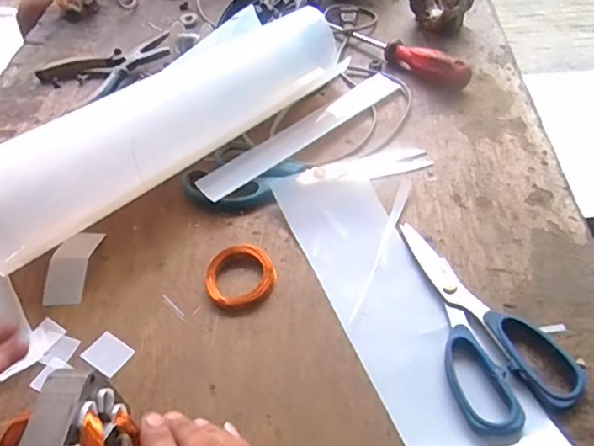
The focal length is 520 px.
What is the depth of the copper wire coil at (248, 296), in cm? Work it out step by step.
Edges: (205, 277), (276, 277)
Actual span parallel to the image plane ≈ 5.8 cm
Span in pixels = 276 − 205 = 71 px
Distance from the camera = focal length × actual span ÷ span in pixels = 520 × 5.8 ÷ 71 = 42.5 cm
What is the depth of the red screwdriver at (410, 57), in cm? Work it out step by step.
Edges: (329, 25), (470, 80)
Actual span parallel to the image plane ≈ 17.7 cm
Span in pixels = √((470 − 329)² + (80 − 25)²) = 151 px
Distance from the camera = focal length × actual span ÷ span in pixels = 520 × 17.7 ÷ 151 = 61.0 cm
